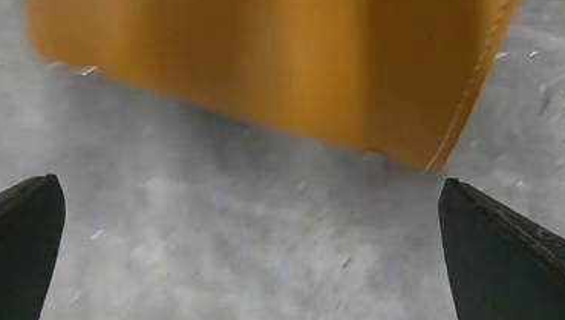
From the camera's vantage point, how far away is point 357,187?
0.17m

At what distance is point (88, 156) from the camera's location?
0.599 feet

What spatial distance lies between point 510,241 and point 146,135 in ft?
0.34

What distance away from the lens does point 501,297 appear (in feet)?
0.37

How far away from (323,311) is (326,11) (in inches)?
3.43

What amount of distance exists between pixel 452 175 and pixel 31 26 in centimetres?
11.2

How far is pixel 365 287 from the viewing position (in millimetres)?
184

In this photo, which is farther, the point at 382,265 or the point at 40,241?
the point at 382,265

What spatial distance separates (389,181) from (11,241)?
0.308 feet

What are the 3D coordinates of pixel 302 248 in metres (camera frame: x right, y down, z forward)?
(0.006, 0.024, 0.183)

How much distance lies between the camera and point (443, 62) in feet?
0.48

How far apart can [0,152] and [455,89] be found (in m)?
0.12

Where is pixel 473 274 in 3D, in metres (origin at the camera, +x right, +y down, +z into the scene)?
(0.036, 0.022, 0.128)

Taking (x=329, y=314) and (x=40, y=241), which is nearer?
(x=40, y=241)

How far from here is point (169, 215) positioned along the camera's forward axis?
185 millimetres

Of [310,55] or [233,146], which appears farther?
[233,146]

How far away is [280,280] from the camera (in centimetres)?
18.7

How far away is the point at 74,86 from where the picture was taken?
176mm

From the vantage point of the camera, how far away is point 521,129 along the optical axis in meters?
0.17

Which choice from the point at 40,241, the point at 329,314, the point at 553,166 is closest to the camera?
the point at 40,241

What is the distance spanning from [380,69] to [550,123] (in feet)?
0.16

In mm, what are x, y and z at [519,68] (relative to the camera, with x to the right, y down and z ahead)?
(58, -23, 160)

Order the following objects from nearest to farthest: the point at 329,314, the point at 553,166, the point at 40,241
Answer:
the point at 40,241
the point at 553,166
the point at 329,314
